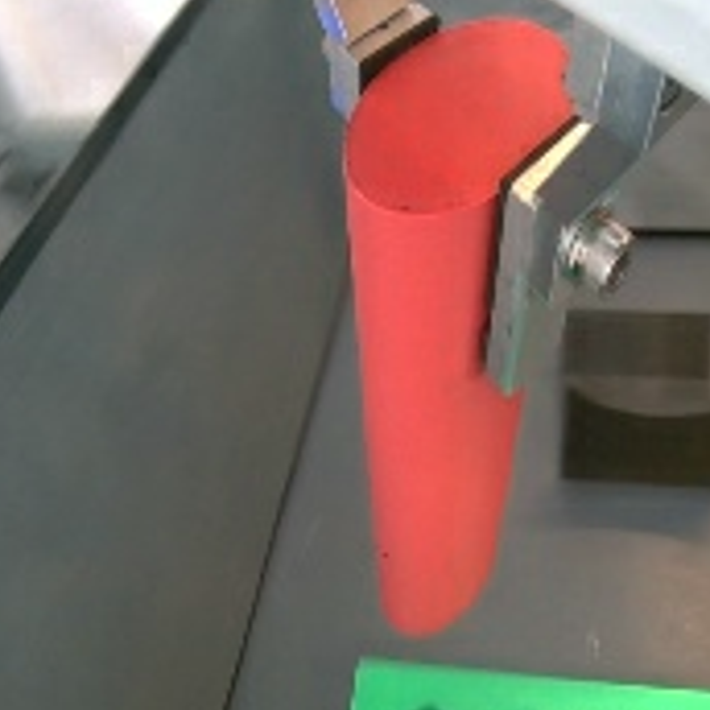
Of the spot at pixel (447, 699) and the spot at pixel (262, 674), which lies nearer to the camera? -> The spot at pixel (447, 699).
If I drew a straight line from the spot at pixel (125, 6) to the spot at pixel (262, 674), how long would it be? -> Around 72.6cm.
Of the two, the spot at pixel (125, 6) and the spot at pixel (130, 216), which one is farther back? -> The spot at pixel (125, 6).
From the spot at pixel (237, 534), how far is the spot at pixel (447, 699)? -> Around 18.4cm.
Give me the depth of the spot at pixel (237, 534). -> Around 46.0cm.
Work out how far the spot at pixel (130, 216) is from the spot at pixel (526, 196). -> Around 43.6cm.
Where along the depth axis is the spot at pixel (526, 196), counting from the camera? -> Around 10.7cm.
